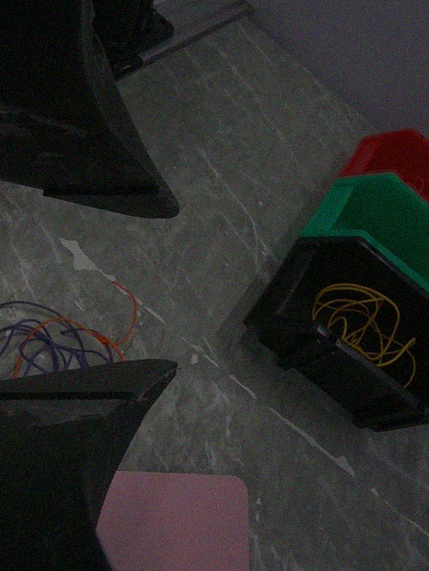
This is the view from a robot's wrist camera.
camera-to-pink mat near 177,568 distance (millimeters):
249
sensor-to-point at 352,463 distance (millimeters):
338
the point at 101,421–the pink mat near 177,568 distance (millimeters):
241
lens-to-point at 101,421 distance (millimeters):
73
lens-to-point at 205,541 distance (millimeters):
263
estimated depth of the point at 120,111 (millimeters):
91
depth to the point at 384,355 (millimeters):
386
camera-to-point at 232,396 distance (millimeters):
324
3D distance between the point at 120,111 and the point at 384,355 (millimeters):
369
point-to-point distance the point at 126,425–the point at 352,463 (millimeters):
314
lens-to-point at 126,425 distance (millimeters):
90
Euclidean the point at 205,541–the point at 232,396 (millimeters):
107
